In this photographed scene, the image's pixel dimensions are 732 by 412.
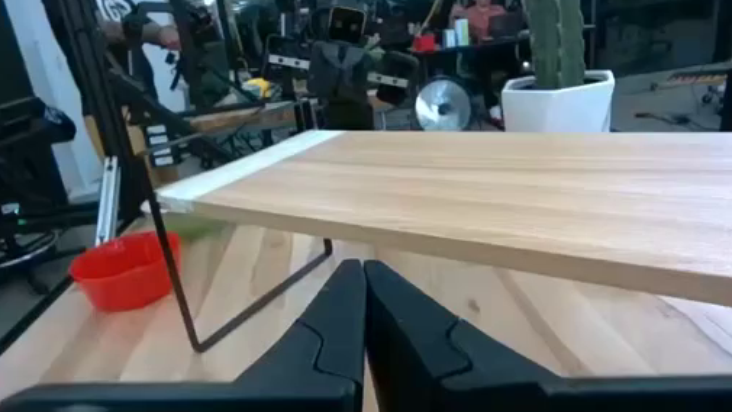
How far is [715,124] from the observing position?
11.399 ft

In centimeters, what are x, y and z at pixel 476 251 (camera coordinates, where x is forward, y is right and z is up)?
(21.7, 4.9, -2.1)

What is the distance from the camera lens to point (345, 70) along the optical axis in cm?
53.8

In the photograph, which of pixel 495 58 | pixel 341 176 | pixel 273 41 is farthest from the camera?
pixel 495 58

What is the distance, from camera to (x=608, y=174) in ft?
0.880

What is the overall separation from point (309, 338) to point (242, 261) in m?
0.509

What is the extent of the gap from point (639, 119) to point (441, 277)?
4.050 metres

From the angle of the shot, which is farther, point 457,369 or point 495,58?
point 495,58

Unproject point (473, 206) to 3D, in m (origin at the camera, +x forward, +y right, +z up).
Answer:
(0.251, 0.055, 0.000)

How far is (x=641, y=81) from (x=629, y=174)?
4.631 metres

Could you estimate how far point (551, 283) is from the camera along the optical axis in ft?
1.451

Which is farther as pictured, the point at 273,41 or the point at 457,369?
the point at 273,41

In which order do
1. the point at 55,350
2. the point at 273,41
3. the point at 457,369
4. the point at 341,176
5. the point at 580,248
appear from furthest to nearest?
the point at 273,41
the point at 55,350
the point at 341,176
the point at 580,248
the point at 457,369

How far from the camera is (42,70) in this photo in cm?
311.8

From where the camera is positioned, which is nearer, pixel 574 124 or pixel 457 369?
pixel 457 369

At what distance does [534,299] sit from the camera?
419mm

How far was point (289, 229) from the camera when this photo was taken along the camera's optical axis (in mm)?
278

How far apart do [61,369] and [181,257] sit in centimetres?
21.0

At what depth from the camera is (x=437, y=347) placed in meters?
0.067

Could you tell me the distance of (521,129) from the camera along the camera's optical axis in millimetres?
642

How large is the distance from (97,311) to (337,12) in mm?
437

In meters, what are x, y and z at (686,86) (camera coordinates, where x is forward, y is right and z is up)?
(4.087, 2.629, 0.985)

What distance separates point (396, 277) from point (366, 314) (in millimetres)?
16
